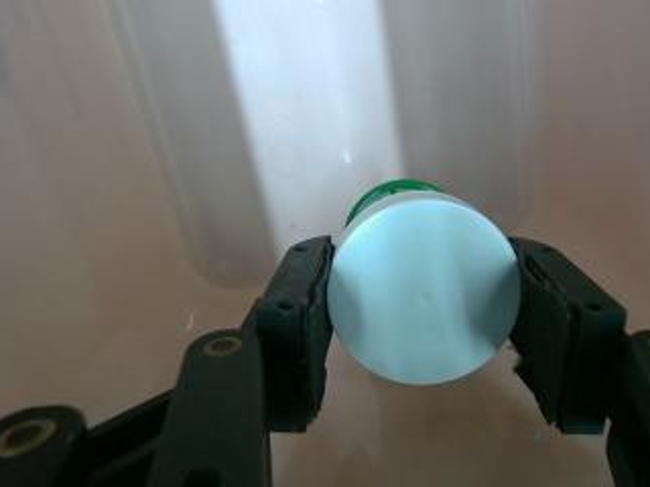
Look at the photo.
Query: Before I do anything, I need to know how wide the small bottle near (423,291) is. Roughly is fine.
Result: Around 3 centimeters across.
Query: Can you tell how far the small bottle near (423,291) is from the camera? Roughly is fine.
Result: Roughly 8 centimeters from the viewpoint.
